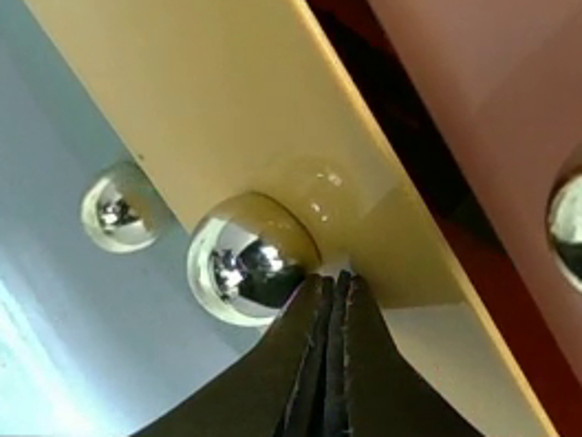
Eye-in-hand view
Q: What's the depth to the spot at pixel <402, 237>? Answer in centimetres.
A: That's 13.1 centimetres.
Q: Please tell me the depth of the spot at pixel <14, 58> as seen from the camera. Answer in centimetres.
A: Looks like 26.4 centimetres.
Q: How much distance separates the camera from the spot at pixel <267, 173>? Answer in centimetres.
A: Close to 14.6 centimetres.
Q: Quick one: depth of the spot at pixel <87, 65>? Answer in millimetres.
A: Around 162 millimetres.
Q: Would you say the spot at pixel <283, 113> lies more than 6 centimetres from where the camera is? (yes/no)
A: Yes.
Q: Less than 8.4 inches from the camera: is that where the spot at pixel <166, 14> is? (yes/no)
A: Yes.
